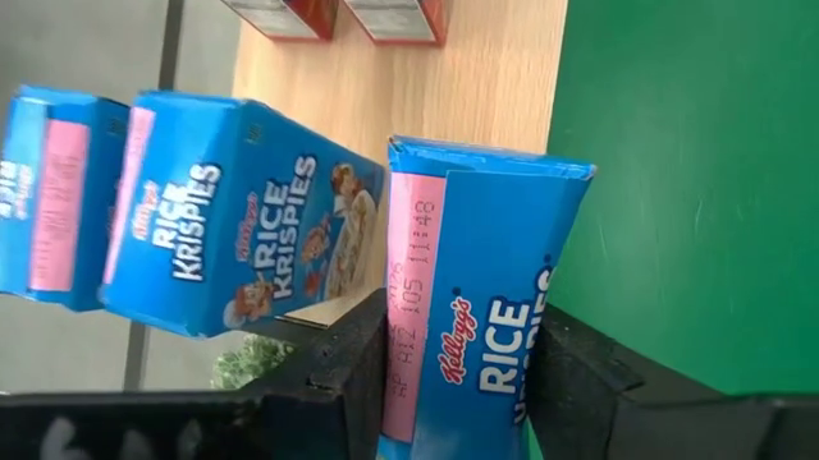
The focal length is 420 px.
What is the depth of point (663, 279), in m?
0.324
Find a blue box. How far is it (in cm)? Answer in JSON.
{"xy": [484, 202], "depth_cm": 7.3}
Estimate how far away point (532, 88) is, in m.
0.214
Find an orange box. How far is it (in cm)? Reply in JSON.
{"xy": [399, 21], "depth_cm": 20.2}
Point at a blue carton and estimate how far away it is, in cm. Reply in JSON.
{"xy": [248, 198], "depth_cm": 12.9}
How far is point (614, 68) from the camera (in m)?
0.336
